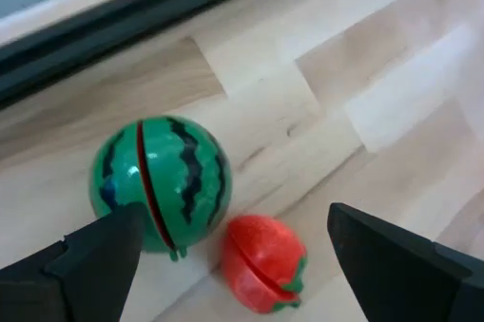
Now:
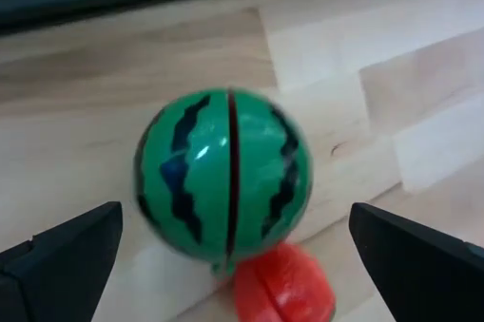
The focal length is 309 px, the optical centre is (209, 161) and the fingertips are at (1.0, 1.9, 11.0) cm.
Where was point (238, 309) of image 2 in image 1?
[227, 279]
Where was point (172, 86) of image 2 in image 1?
[131, 115]
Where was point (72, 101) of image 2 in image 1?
[56, 144]
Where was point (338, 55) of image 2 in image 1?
[274, 52]
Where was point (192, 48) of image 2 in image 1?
[142, 82]
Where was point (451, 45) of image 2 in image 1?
[378, 18]
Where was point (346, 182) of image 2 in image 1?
[308, 157]
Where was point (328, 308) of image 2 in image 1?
[296, 257]
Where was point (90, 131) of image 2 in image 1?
[74, 164]
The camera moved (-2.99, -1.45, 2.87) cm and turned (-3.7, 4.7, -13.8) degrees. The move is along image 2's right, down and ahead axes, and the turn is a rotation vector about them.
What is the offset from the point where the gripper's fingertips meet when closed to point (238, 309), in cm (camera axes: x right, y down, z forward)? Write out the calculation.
Match in image 1: (227, 279)
Lens distortion: small
Without the rotation = (227, 279) rotated by (3.7, -4.7, 13.8) degrees = (176, 255)
Disparity in x = 176 - 238 = -62 px
Pixels from centre = 176 - 209 = -33 px
Depth = (focal length * move right - pixels from centre * move ahead) / disparity = (309 * (-2.99) - (-33) * 2.87) / (-62) = (-923.91 - (-94.71)) / (-62) = -829.2 / (-62) = 13.4 cm
Right of the camera = (x - centre x) * depth / focal length = (238 - 209) * 13.4 / 309 = 1.3 cm
Down from the camera = (y - centre y) * depth / focal length = (309 - 161) * 13.4 / 309 = 6.4 cm
From the fingertips = (right, down, depth) - fingertips = (1.3, 6.4, 13.4) - (1.0, 1.9, 11.0) = (0.3, 4.5, 2.4) cm
Between the fingers? no
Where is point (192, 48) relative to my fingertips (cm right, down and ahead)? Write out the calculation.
Match in image 1: (142, 82)
Lens distortion: small
Without the rotation = (142, 82) rotated by (3.7, -4.7, 13.8) degrees = (138, 41)
Disparity in x = 138 - 192 = -54 px
Pixels from centre = 138 - 209 = -71 px
Depth = (focal length * move right - pixels from centre * move ahead) / disparity = (309 * (-2.99) - (-71) * 2.87) / (-54) = (-923.91 - (-203.77)) / (-54) = -720.14 / (-54) = 13.3 cm
Right of the camera = (x - centre x) * depth / focal length = (192 - 209) * 13.3 / 309 = -0.7 cm
Down from the camera = (y - centre y) * depth / focal length = (48 - 161) * 13.3 / 309 = -4.9 cm
From the fingertips = (right, down, depth) - fingertips = (-0.7, -4.9, 13.3) - (1.0, 1.9, 11.0) = (-1.7, -6.8, 2.3) cm
Between the fingers? no
